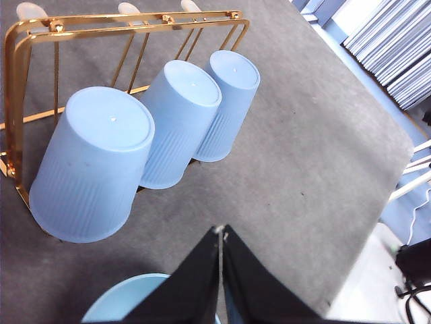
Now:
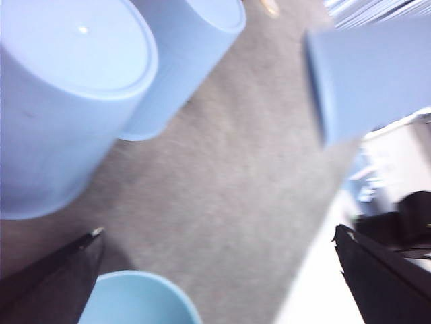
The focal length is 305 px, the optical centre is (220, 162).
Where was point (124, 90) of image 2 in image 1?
[134, 144]
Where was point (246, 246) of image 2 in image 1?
[272, 272]
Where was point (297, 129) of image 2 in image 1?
[319, 169]
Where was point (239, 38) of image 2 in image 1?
[254, 103]
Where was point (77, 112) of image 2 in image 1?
[110, 158]
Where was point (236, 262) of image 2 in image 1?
hidden
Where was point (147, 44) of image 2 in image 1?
[148, 119]
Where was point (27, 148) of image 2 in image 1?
[88, 183]
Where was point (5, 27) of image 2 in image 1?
[75, 122]
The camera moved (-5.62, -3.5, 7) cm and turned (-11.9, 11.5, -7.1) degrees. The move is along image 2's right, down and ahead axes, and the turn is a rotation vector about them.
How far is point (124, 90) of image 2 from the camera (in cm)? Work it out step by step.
Match in image 1: (134, 144)
Lens distortion: small
Without the rotation = (134, 144) rotated by (11.9, -11.5, 7.1) degrees = (65, 58)
Parallax in x = 65 − 124 = -59 px
Pixels from centre = 65 − 220 = -155 px
Depth = (focal length × move right − pixels from centre × move ahead) ÷ parallax = (305 × (-5.62) − (-155) × 7) ÷ (-59) = (-1714.1 − (-1085)) ÷ (-59) = -629.1 ÷ (-59) = 10.7 cm
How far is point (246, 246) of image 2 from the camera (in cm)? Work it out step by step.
Match in image 1: (272, 272)
Lens distortion: small
Without the rotation = (272, 272) rotated by (11.9, -11.5, 7.1) degrees = (200, 205)
Parallax in x = 200 − 246 = -46 px
Pixels from centre = 200 − 220 = -20 px
Depth = (focal length × move right − pixels from centre × move ahead) ÷ parallax = (305 × (-5.62) − (-20) × 7) ÷ (-46) = (-1714.1 − (-140)) ÷ (-46) = -1574.1 ÷ (-46) = 34.2 cm
